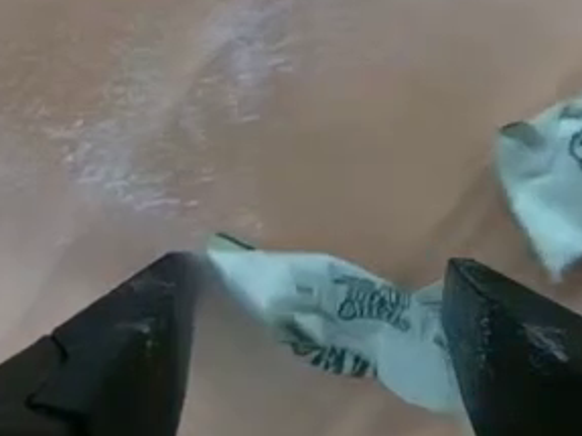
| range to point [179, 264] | 0.102 meters |
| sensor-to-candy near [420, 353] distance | 0.106 meters |
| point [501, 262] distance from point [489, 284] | 0.019 meters |
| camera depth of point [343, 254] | 0.108 meters |
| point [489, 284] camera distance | 0.096 meters |
